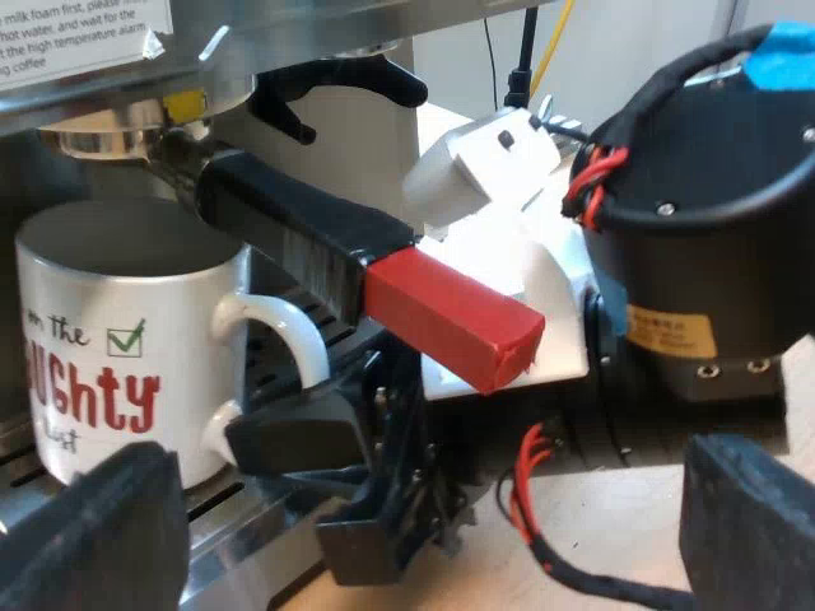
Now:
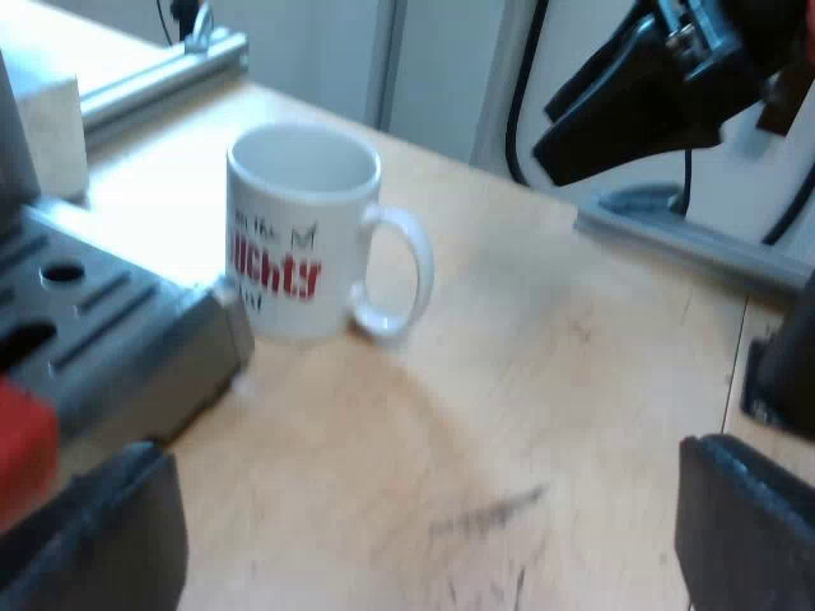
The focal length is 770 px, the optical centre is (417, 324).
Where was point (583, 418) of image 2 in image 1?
out of view
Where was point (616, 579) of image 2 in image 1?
out of view
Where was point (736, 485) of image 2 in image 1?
on the gripper
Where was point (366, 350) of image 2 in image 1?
hidden
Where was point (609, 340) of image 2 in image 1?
out of view
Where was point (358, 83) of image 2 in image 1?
hidden
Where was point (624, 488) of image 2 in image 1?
out of view
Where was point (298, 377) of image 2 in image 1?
hidden
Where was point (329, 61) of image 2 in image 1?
hidden
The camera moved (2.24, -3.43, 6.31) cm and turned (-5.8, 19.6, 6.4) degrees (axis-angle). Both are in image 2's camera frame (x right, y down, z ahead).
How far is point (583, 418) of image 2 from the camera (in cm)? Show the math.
Match in image 1: out of view, so can't triangulate
Depth by eye ≈ 43.1 cm
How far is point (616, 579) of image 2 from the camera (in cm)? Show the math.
Match in image 1: out of view, so can't triangulate
Depth by eye ≈ 35.4 cm
